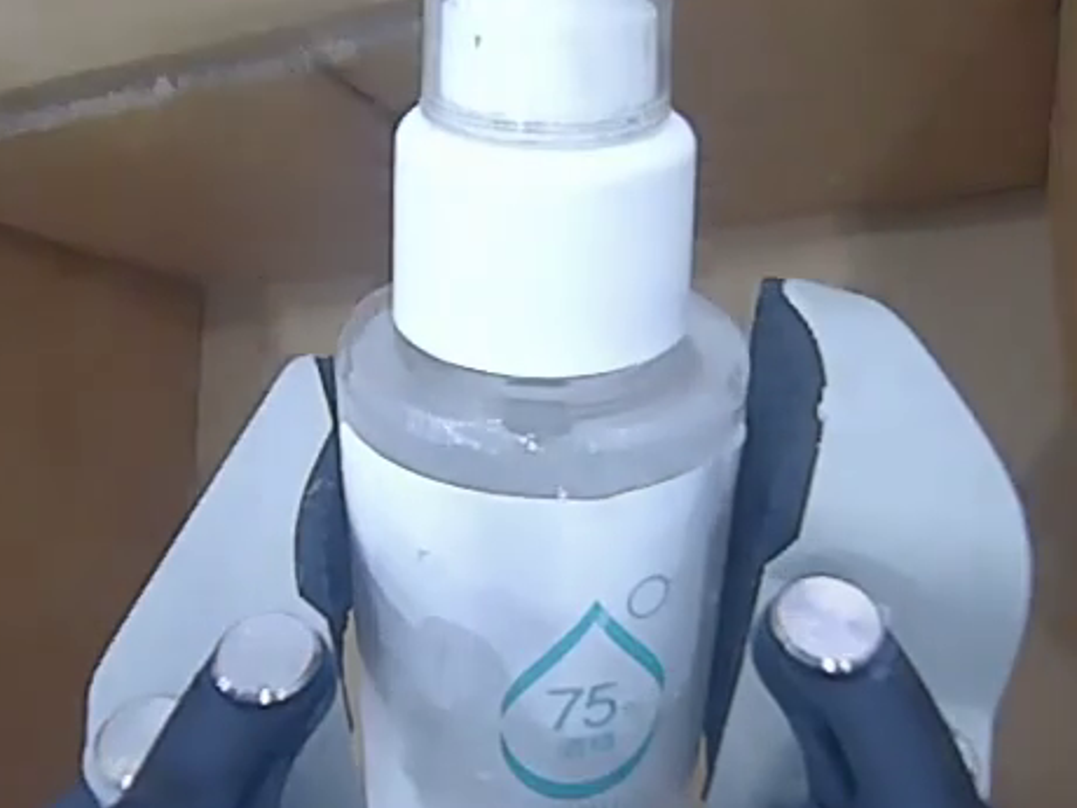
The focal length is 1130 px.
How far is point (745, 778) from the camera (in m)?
0.091
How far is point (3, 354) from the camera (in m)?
0.336
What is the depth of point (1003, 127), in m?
0.258
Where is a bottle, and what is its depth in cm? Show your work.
Location: (542, 399)
Edges: (340, 412), (741, 412)
Span in pixels = 741 - 340 = 401 px
Real span ≈ 3.8 cm
Depth = focal length × real span / span in pixels = 1130 × 3.8 / 401 = 10.7 cm
